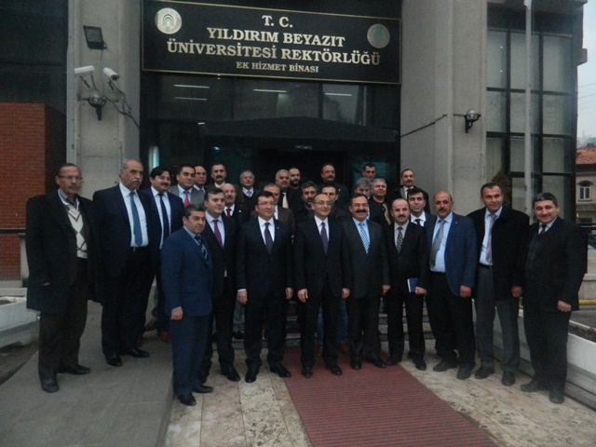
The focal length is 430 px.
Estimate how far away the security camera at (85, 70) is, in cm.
590.0
